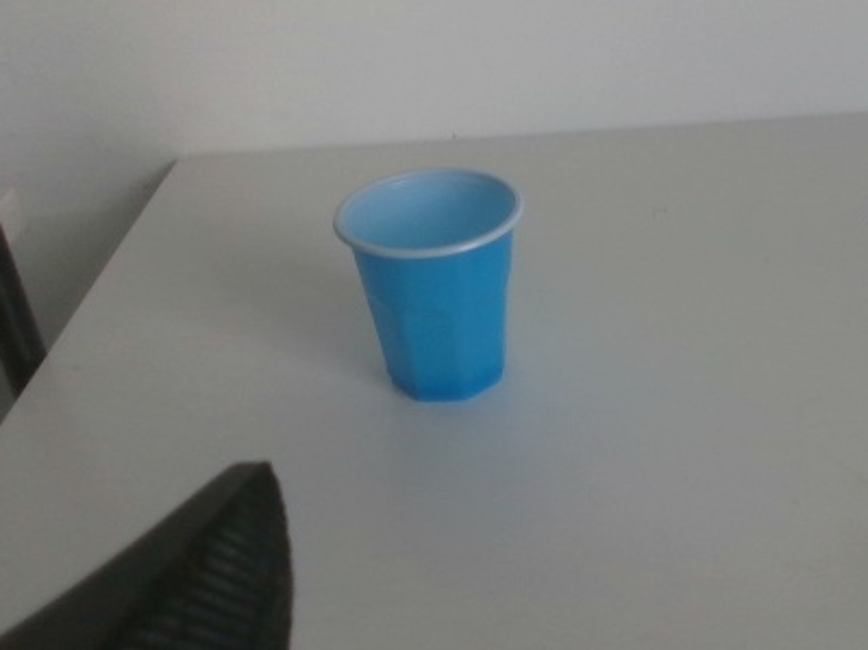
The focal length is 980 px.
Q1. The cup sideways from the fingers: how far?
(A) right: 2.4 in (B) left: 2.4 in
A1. (B)

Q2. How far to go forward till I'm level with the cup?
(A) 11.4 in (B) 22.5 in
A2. (A)

